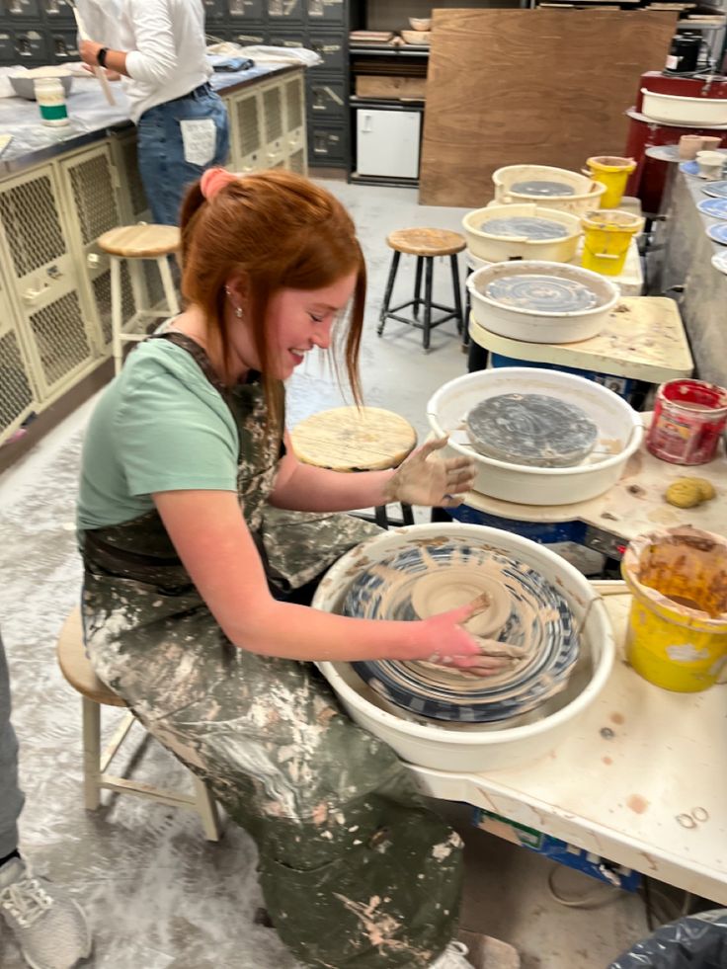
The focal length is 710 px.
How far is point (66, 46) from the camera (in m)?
6.238
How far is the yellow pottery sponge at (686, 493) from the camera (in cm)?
140.2
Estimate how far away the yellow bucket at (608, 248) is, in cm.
228.5
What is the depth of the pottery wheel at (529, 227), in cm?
246.3
